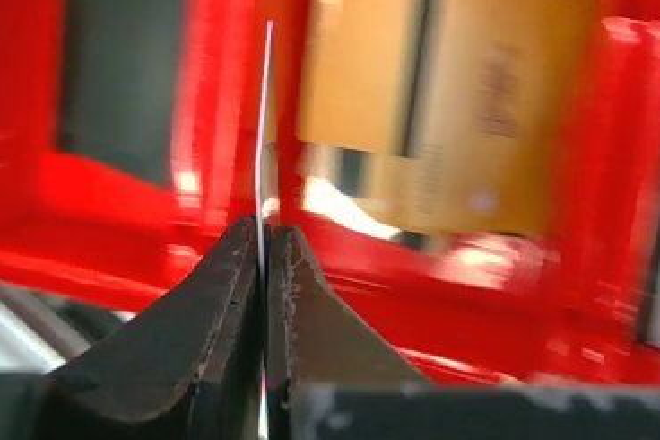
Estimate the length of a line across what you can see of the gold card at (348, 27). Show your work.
Actual span ≈ 3.9 cm
Edges: (310, 23), (415, 36)
Span in pixels = √((415 − 310)² + (36 − 23)²) = 106 px
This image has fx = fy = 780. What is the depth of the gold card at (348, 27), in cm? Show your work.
Distance = focal length × actual span / span in pixels = 780 × 3.9 / 106 = 28.7 cm
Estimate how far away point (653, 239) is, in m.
0.271
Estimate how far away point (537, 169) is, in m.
0.278
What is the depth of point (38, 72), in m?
0.335
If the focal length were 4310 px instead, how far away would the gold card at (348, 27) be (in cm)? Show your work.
Distance = focal length × actual span / span in pixels = 4310 × 3.9 / 106 = 158.6 cm
